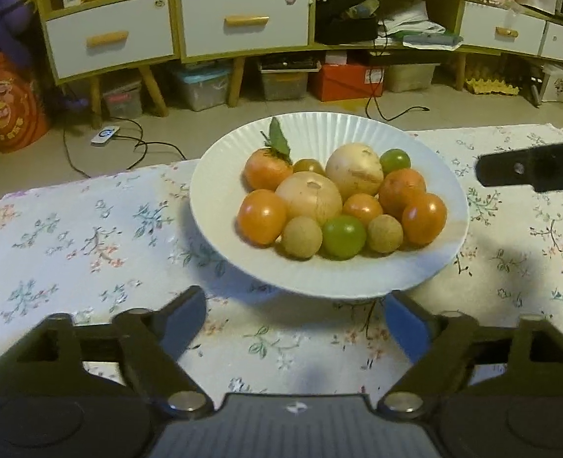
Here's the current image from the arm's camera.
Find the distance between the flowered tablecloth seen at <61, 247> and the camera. About 26.9 cm
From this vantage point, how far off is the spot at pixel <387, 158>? About 28.9 cm
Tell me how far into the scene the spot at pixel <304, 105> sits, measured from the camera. About 112.0 cm
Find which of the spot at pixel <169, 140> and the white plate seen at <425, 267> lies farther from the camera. The spot at pixel <169, 140>
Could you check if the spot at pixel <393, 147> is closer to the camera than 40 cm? Yes
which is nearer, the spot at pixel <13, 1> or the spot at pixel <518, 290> The spot at pixel <518, 290>
